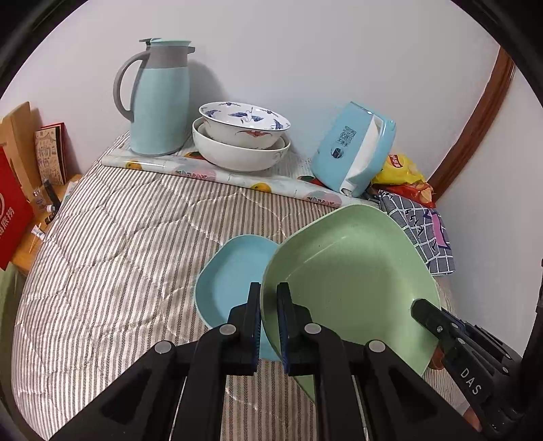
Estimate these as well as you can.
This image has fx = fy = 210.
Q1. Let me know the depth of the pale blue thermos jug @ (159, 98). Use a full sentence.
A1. From where the picture was taken, the pale blue thermos jug @ (159, 98) is about 27.2cm away.

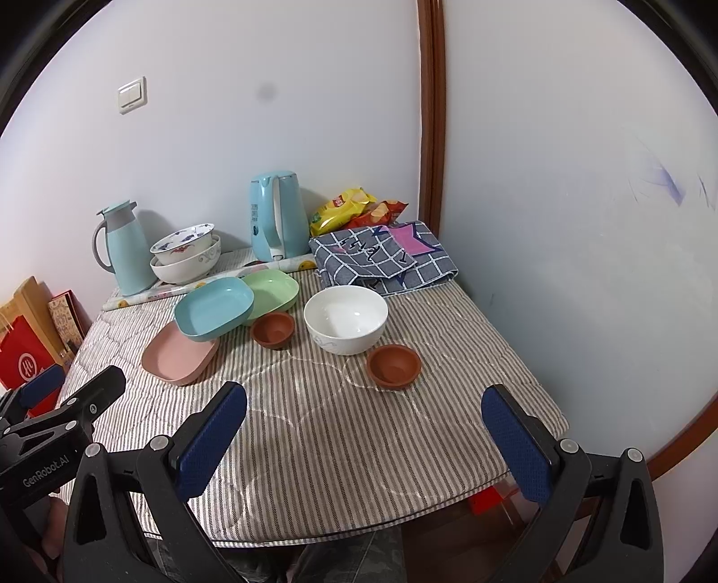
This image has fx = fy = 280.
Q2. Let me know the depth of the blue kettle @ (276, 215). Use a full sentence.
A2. From where the picture was taken, the blue kettle @ (276, 215) is about 55.0cm away.

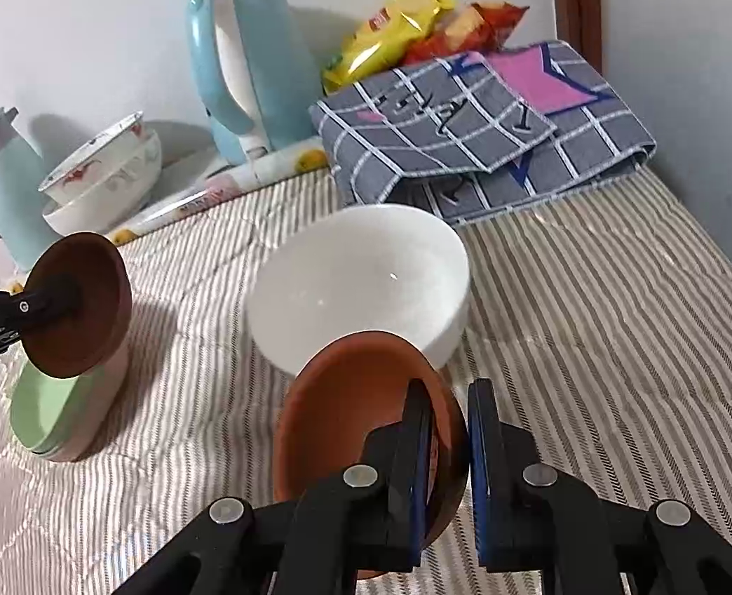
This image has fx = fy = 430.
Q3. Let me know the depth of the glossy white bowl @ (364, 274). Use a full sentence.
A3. From where the picture was taken, the glossy white bowl @ (364, 274) is about 26.7cm away.

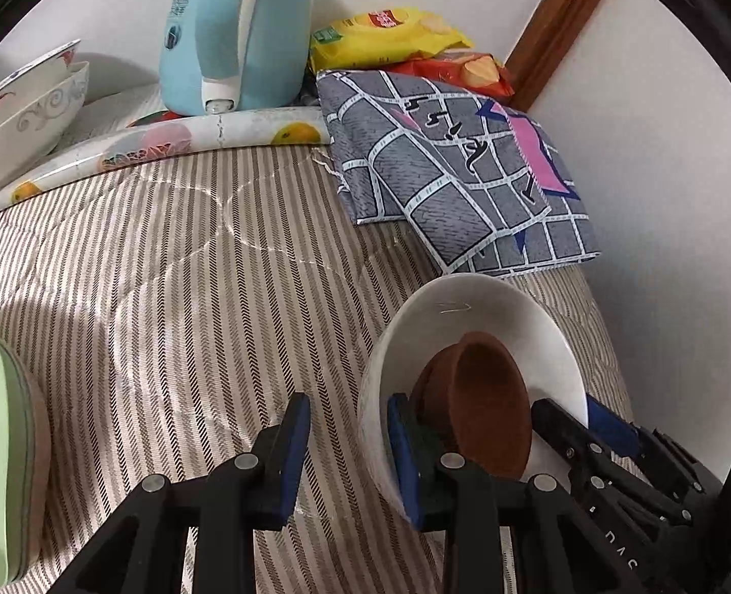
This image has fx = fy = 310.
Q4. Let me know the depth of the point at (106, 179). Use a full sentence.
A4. From where the picture was taken, the point at (106, 179) is about 16.9cm away.

